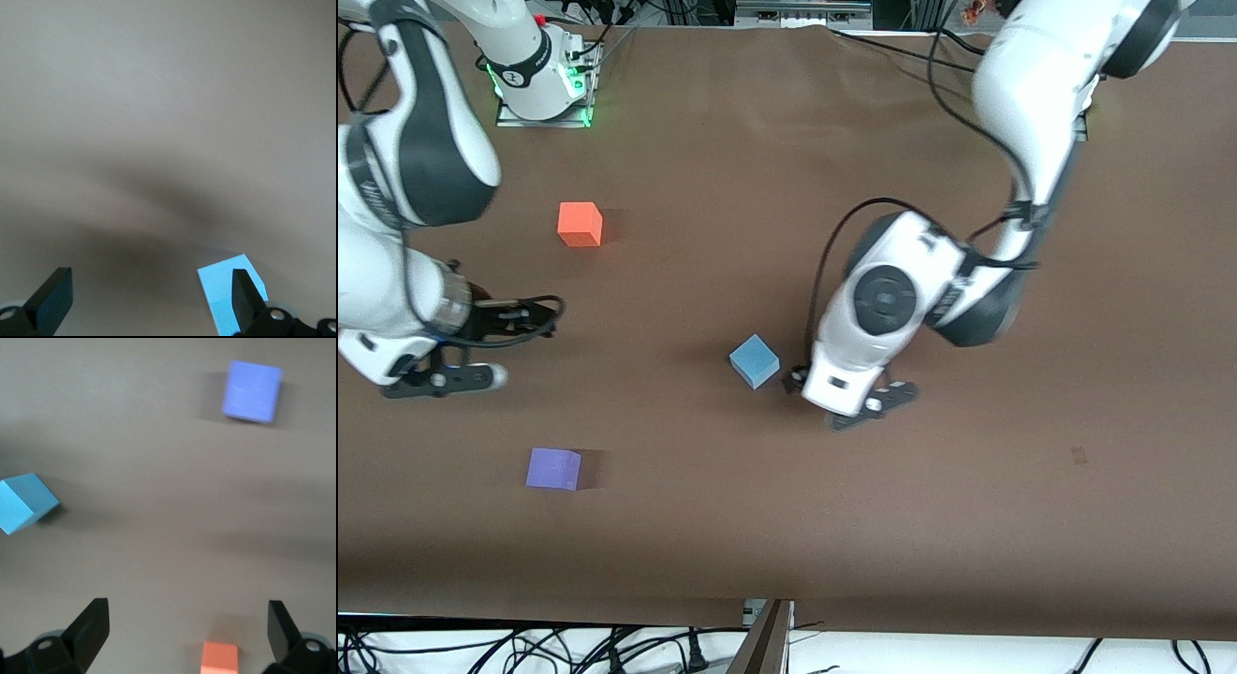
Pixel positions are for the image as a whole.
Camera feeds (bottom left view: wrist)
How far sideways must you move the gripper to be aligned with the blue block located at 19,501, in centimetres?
25.5 centimetres to the left

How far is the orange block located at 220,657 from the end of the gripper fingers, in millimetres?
365 millimetres

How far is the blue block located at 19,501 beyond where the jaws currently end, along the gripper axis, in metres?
0.226 metres

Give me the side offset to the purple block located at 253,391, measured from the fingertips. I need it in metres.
0.065 metres to the right

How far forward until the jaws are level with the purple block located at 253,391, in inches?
7.1 inches

